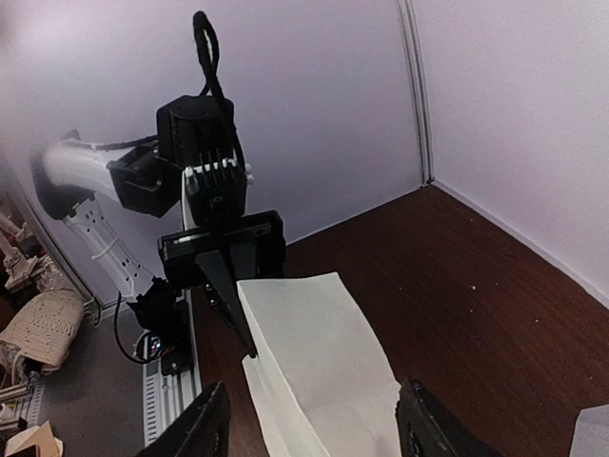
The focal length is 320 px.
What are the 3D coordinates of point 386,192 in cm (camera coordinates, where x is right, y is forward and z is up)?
(21.7, 88.4, 9.4)

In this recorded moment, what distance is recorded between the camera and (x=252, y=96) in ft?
2.148

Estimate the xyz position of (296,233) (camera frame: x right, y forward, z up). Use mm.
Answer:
(-32, 813, -18)

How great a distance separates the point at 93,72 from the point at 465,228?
87.5cm

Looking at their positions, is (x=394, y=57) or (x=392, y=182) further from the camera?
(x=392, y=182)

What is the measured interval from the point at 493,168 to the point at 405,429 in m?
0.708

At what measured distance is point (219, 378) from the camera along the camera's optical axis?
1.701 ft

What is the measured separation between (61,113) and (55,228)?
0.276m

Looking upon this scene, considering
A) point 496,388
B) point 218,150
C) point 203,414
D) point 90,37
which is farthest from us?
point 90,37

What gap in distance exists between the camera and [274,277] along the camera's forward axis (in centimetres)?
27.9

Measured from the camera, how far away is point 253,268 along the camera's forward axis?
22.4 centimetres

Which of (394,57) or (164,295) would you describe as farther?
(394,57)

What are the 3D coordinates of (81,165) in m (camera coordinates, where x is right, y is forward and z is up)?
(-0.290, 0.336, 0.078)

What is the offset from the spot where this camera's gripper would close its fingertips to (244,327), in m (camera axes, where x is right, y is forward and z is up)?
(-0.045, 0.113, -0.013)

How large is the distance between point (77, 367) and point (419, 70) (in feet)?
3.701

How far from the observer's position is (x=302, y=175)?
0.788 metres

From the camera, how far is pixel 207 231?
0.780ft

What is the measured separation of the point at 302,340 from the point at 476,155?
0.680 meters

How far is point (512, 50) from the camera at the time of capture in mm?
456

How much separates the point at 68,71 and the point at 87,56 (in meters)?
0.050

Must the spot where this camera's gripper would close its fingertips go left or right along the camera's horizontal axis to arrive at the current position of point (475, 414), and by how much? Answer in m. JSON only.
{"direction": "right", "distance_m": 0.232}

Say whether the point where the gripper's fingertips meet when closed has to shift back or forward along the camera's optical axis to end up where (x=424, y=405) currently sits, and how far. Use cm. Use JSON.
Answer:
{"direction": "back", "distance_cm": 1.9}

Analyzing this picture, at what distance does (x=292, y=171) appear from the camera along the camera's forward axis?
773 millimetres

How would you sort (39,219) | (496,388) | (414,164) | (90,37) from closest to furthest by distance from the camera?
(496,388) → (90,37) → (39,219) → (414,164)

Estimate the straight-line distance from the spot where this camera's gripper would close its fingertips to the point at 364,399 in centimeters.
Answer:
9.6

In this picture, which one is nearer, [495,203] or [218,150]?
[218,150]

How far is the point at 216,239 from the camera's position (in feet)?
0.768
